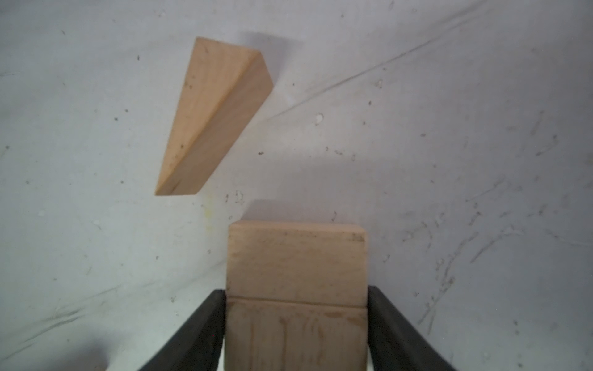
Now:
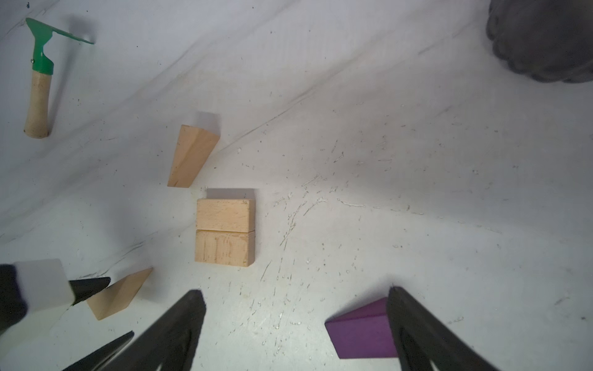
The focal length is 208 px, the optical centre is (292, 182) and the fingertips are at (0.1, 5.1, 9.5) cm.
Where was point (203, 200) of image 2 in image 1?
[244, 227]
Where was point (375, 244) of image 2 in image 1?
out of view
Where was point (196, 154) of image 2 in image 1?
[228, 114]
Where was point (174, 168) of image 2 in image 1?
[175, 149]
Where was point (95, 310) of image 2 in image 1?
out of view
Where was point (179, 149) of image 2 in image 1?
[190, 100]
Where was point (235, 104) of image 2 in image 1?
[308, 16]
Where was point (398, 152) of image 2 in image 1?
out of view
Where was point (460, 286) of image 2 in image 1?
out of view
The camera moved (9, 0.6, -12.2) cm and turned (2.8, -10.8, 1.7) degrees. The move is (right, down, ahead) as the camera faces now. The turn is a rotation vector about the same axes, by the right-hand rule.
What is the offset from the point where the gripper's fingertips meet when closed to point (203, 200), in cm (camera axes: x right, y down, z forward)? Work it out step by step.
Match in image 1: (244, 227)
Lens distortion: small
With the camera's turn undone = (244, 227) rotated by (-2.8, 10.8, -1.7) degrees = (285, 237)
Disparity in x = 285 - 203 = 82 px
Pixels from centre = 285 - 292 = -7 px
Depth = (focal length * move right - pixels from centre * move ahead) / disparity = (208 * 9 - (-7) * (-12.2)) / 82 = (1872 - 85.4) / 82 = 1786.6 / 82 = 21.8 cm
Right of the camera: about -9.3 cm
Down from the camera: about 1.7 cm
Offset = (right, down, depth) - fingertips = (-9.3, 1.7, 21.8) - (0.1, 5.1, 9.5) = (-9.4, -3.4, 12.3) cm
Between the fingers? no
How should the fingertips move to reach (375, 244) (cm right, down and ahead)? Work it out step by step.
Match in image 1: out of view, so can't triangulate
Depth: about 17.9 cm
Right of the camera: about 7.1 cm
Down from the camera: about 5.0 cm
Offset = (right, down, depth) - fingertips = (7.1, 5.0, 17.9) - (0.1, 5.1, 9.5) = (7.0, -0.1, 8.4) cm
Between the fingers? no
